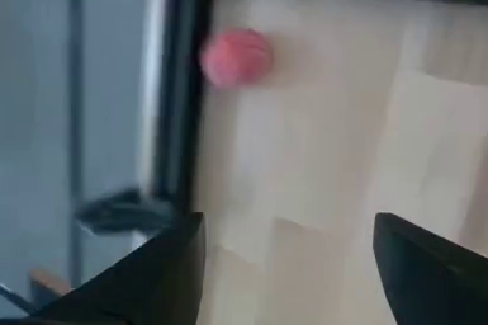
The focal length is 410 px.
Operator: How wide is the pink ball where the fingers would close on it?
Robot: 3.5 centimeters, roughly.
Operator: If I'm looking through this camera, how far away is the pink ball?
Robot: Depth: 19.3 centimeters.
